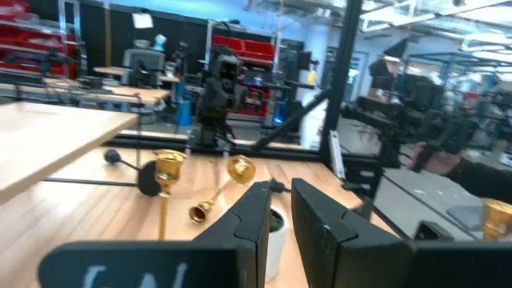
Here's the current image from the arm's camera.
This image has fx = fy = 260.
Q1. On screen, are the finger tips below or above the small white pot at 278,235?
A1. above

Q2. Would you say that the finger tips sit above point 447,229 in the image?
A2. yes

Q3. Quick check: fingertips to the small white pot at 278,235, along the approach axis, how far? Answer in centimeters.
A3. 15.6 centimeters

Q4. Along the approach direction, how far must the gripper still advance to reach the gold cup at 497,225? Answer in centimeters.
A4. 11.5 centimeters

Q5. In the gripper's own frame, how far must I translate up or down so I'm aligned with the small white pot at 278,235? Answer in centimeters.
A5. down by 14.9 centimeters

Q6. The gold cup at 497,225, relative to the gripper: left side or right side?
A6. right

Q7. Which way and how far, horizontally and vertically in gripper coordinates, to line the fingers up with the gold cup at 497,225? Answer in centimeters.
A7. right by 22.4 centimeters, down by 10.3 centimeters

